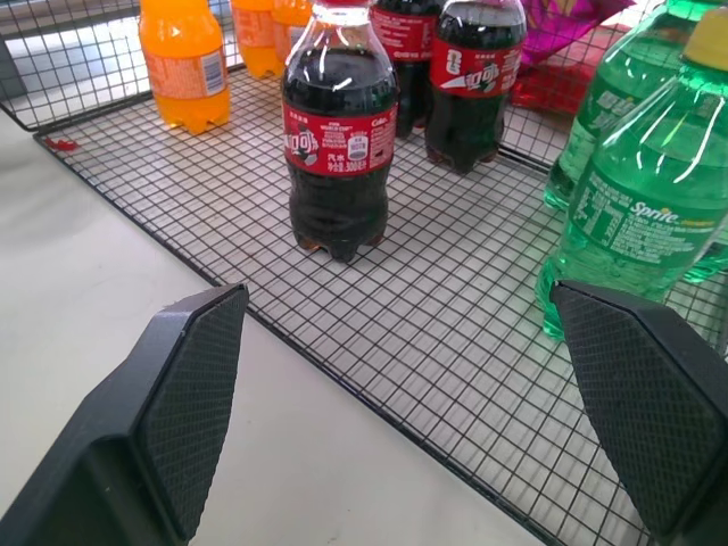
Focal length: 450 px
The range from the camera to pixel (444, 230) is 12.7 inches.
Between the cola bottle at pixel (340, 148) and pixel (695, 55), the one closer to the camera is pixel (695, 55).
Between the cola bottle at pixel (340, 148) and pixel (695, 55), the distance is 6.0 inches.
